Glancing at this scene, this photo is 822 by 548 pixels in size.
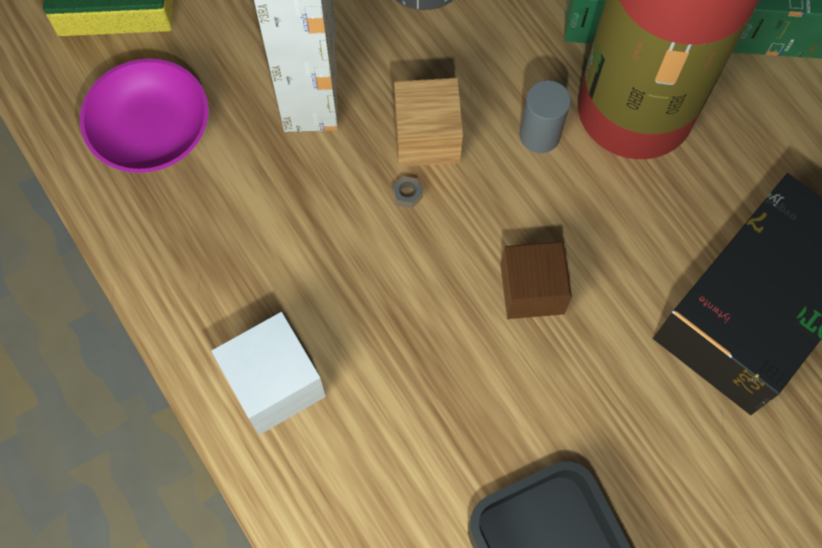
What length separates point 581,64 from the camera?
822mm

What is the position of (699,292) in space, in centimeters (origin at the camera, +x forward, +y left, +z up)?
(69.6, -18.5, -1.2)

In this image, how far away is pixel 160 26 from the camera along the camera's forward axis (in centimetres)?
82.3

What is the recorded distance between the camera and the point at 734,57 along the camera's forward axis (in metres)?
0.825

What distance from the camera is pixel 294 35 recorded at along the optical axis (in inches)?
26.83

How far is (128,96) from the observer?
80.5cm

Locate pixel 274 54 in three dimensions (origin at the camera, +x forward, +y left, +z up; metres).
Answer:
(0.701, 0.088, 0.141)

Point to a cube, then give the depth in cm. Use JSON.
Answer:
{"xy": [535, 280], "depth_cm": 72.0}

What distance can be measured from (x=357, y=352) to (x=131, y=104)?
0.833 ft

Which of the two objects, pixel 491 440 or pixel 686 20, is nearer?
pixel 686 20

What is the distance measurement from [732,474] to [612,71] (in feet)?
0.907

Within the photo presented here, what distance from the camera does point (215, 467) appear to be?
717 millimetres

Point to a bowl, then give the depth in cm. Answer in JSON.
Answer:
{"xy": [144, 116], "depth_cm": 80.2}

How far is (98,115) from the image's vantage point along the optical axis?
2.603 feet

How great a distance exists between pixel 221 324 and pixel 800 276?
1.265 feet

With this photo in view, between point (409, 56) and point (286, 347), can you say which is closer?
point (286, 347)

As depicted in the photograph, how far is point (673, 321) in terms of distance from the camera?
70.1cm

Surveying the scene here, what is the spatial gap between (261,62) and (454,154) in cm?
16.7

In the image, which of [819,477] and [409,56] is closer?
[819,477]
